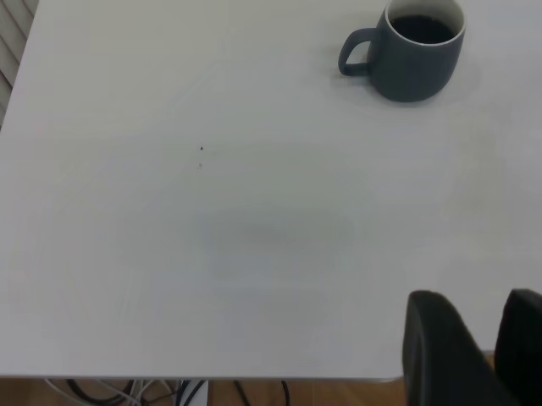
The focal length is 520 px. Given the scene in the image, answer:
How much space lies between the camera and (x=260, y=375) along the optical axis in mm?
446

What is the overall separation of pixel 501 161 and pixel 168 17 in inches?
16.37

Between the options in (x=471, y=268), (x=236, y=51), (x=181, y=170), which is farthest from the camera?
(x=236, y=51)

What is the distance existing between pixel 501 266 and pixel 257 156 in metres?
0.260

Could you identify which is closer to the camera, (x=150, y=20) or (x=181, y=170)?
(x=181, y=170)

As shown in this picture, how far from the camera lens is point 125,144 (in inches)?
21.65

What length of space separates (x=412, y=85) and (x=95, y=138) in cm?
33.8

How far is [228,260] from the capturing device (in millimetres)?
492

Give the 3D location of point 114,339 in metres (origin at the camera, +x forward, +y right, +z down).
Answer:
(0.459, -0.142, 0.115)

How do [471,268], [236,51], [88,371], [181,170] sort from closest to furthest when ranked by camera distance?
[88,371]
[471,268]
[181,170]
[236,51]

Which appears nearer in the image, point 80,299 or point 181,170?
point 80,299

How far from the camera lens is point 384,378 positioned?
0.444 meters

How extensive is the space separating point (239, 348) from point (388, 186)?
8.59 inches

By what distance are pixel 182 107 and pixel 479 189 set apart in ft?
1.063

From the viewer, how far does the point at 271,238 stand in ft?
1.646

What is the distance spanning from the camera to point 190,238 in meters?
0.502

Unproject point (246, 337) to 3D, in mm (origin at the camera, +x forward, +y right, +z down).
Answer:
(459, -26, 113)

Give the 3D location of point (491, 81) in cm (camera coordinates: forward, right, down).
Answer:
(58.5, 24.0, -14.3)

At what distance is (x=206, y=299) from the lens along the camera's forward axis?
475 millimetres

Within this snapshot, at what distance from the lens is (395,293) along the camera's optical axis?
1.562ft

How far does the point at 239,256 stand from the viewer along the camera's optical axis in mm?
493

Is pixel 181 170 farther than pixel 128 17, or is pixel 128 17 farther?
pixel 128 17

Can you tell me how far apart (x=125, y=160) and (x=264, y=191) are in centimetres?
14.9
